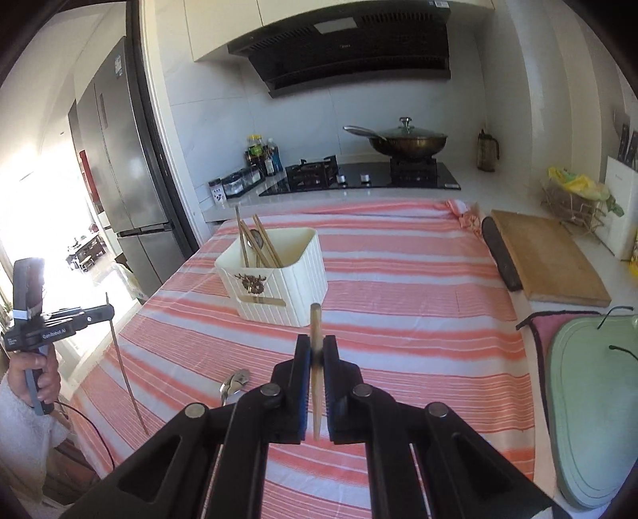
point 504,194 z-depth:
59.5 cm
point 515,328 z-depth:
29.1 cm
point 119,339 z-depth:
45.8 cm
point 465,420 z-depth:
21.8 cm
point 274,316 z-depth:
41.1 cm
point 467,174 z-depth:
79.9 cm
